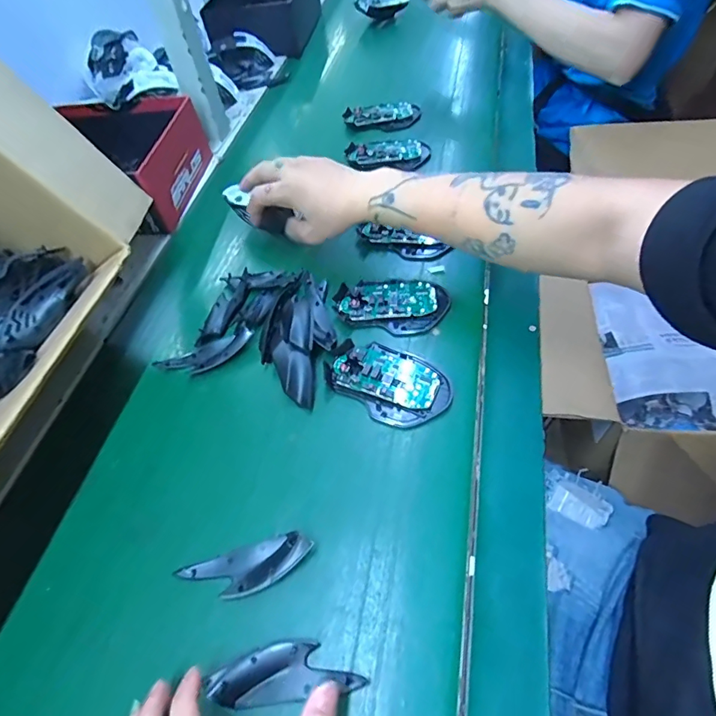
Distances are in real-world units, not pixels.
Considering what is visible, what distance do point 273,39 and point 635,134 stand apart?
68.2 centimetres

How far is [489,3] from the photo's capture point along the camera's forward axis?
2.266 feet

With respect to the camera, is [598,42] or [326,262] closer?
[326,262]

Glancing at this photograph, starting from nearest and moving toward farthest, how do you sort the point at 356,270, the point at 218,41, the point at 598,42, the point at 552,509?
the point at 552,509 → the point at 356,270 → the point at 598,42 → the point at 218,41

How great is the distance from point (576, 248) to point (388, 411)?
204 millimetres

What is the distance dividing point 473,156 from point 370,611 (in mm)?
736

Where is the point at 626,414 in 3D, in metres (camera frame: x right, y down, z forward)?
(0.395, 0.083, 0.675)

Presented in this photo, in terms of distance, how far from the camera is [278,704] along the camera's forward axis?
0.291m

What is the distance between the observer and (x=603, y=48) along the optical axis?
2.089 ft

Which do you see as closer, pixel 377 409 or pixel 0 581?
pixel 377 409

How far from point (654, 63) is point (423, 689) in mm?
932

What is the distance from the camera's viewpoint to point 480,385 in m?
0.430

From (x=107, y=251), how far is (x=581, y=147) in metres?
0.727

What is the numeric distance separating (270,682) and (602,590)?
30.6cm

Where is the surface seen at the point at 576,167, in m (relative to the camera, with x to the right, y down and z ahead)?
(0.373, -0.325, 0.782)

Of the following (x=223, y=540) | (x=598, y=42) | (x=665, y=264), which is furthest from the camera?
(x=598, y=42)

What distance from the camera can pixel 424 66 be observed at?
0.936 metres

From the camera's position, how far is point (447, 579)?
1.095 ft

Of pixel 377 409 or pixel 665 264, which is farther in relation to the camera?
pixel 377 409

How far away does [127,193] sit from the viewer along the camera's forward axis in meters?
0.509

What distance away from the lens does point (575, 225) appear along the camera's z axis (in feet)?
1.163

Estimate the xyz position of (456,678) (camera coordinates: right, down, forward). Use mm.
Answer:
(64, 209, 298)

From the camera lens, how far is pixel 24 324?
38.3 centimetres
